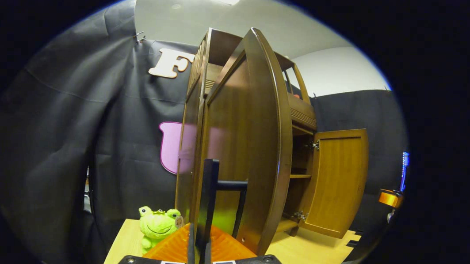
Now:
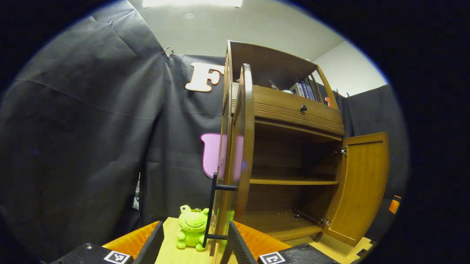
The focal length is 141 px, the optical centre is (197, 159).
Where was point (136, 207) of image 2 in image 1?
[88, 209]
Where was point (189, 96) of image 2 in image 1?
[150, 81]
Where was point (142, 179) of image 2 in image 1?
[92, 175]
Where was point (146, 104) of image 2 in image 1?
[102, 86]
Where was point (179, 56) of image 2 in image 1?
[149, 42]
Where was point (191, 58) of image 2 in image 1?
[161, 45]
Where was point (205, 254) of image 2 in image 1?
hidden
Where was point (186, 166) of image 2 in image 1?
[142, 159]
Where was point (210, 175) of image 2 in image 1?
[170, 169]
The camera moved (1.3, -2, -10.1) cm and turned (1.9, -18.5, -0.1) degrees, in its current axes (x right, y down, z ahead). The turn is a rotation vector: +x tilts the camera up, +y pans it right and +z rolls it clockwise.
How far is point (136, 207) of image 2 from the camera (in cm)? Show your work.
In image 1: (88, 209)
Lens distortion: too large to triangulate
Depth by eye ≈ 71.6 cm
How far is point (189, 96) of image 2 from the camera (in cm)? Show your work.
In image 1: (150, 81)
Lens distortion: too large to triangulate
Depth by eye ≈ 84.3 cm
